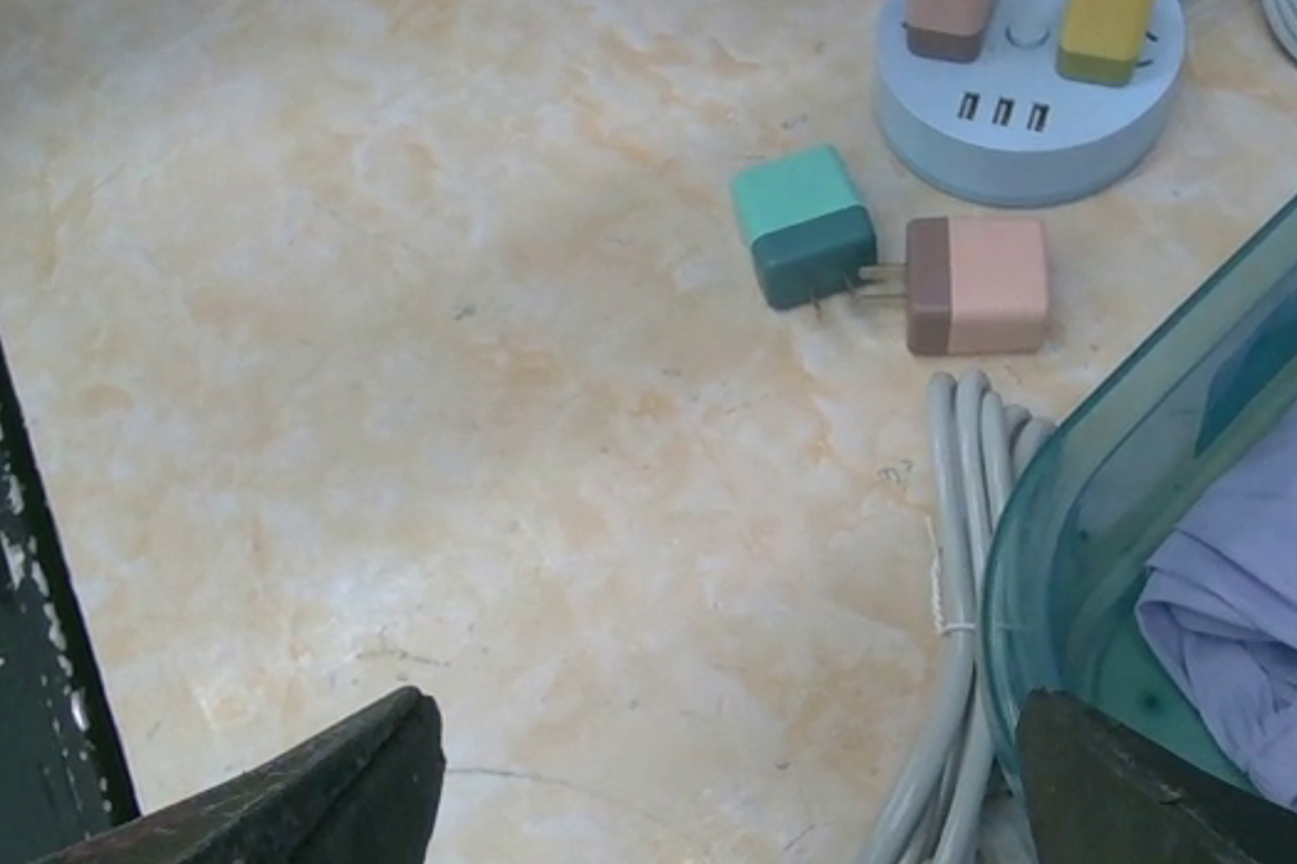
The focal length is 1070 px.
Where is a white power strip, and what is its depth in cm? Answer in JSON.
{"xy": [1023, 137], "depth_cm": 36.1}
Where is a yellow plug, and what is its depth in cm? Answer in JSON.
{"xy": [1102, 50], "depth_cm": 35.1}
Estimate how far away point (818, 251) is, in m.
0.358
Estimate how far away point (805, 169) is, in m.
0.370
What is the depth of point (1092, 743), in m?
0.120
